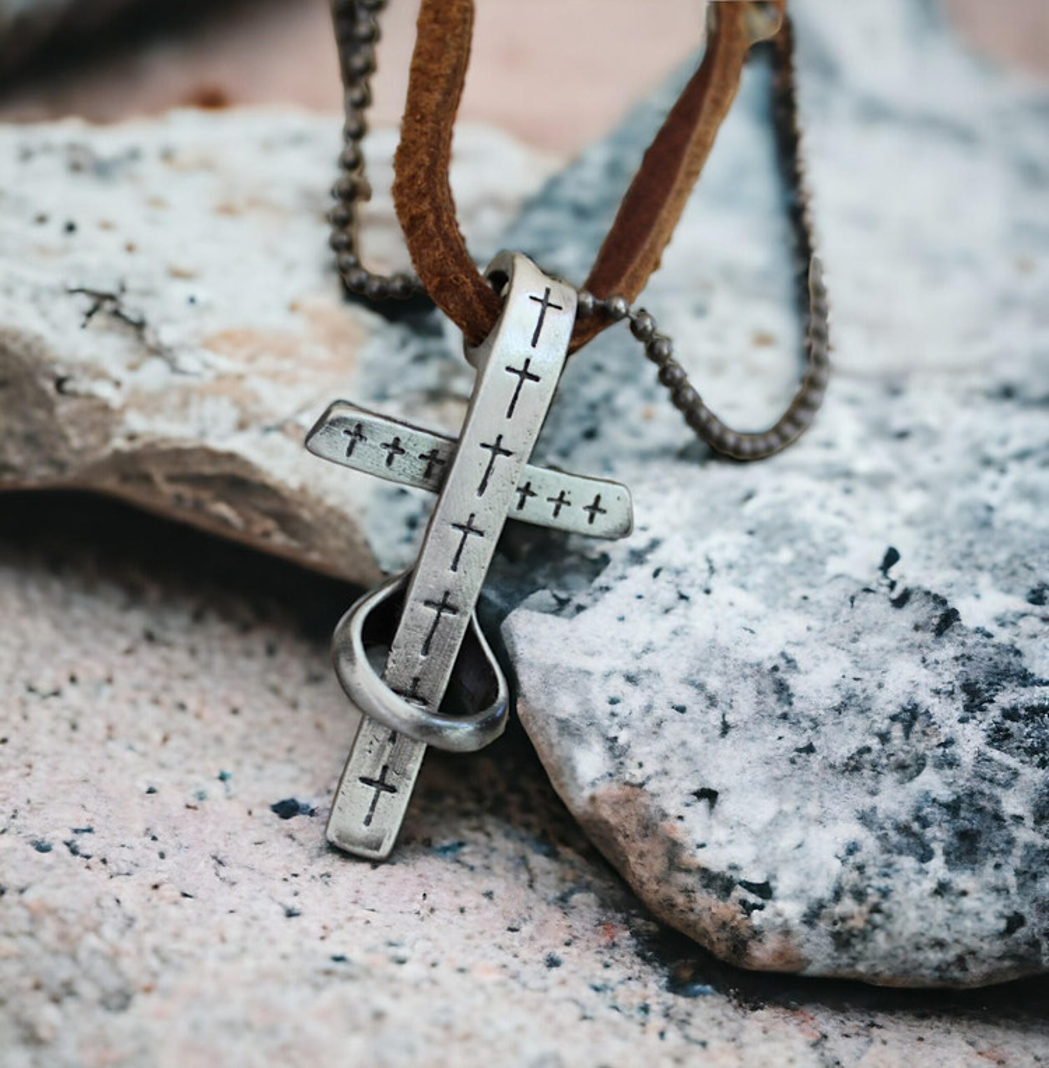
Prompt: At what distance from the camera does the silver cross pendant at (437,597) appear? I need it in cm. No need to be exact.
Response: Maybe 11 centimeters.

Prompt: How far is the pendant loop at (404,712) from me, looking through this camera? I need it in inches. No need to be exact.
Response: Roughly 4 inches from the viewpoint.

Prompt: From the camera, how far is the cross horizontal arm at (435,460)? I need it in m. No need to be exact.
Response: 0.11 meters from the camera.

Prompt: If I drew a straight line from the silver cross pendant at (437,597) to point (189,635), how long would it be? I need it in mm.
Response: I get 30 millimeters.

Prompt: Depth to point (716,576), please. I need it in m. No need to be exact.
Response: 0.12 meters, roughly.

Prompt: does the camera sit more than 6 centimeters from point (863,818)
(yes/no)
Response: Yes.

